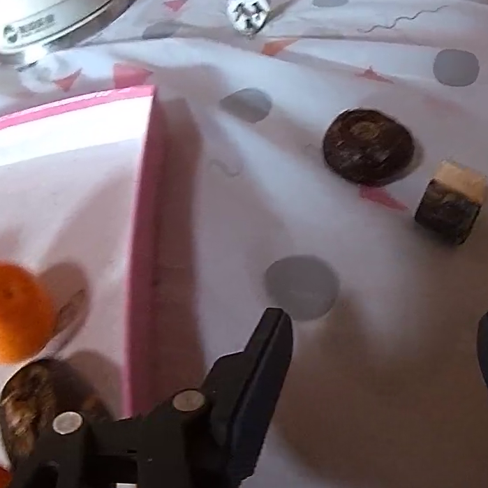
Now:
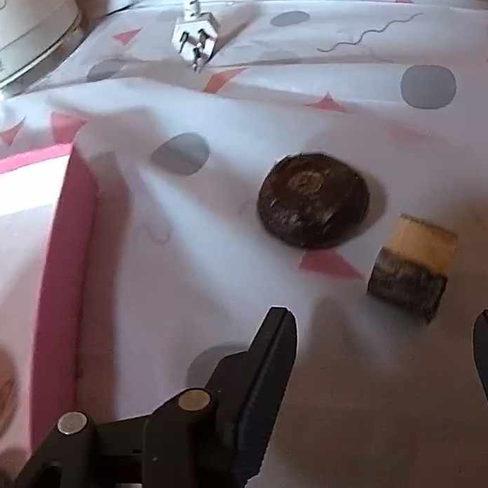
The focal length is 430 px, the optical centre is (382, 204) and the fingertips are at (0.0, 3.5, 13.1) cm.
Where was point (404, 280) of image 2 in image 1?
[448, 204]
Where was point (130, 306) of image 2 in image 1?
[207, 225]
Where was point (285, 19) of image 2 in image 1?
[325, 1]
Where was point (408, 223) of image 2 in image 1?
[448, 165]
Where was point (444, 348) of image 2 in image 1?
[470, 271]
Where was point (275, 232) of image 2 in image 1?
[337, 168]
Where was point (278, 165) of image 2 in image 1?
[341, 115]
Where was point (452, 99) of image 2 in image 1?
[475, 79]
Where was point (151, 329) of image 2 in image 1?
[227, 244]
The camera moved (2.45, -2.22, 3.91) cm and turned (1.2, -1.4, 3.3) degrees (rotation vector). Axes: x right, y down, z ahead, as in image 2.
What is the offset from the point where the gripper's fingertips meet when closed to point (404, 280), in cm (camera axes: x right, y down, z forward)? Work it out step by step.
Match in image 1: (448, 204)
Lens distortion: small
Without the rotation = (448, 204) rotated by (-1.2, 1.4, -3.3) degrees = (459, 209)
Disparity in y = 209 − 280 = -71 px
Pixels from centre = 209 − 204 = 5 px
Depth = (focal length × move down − pixels from centre × move ahead) / disparity = (430 × (-2.22) − 5 × 3.91) / (-71) = (-954.6 − 19.55) / (-71) = -974.15 / (-71) = 13.7 cm
Right of the camera = (x − centre x) × depth / focal length = (404 − 382) × 13.7 / 430 = 0.7 cm
Down from the camera = (y − centre y) × depth / focal length = (280 − 204) × 13.7 / 430 = 2.4 cm
Offset = (right, down, depth) − fingertips = (0.7, 2.4, 13.7) − (0.0, 3.5, 13.1) = (0.7, -1.1, 0.6) cm
If I closed now, would that point be between the fingertips? maybe
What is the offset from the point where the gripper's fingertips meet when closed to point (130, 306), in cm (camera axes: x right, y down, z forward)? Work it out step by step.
Match in image 1: (207, 225)
Lens distortion: too large to triangulate
Depth by eye ≈ 14.2 cm
Right of the camera ≈ -9.7 cm
Down from the camera ≈ 4.0 cm
Offset = (right, down, depth) − fingertips = (-9.7, 4.0, 14.2) − (0.0, 3.5, 13.1) = (-9.7, 0.5, 1.1) cm
If I closed now, would that point be between the fingertips? no
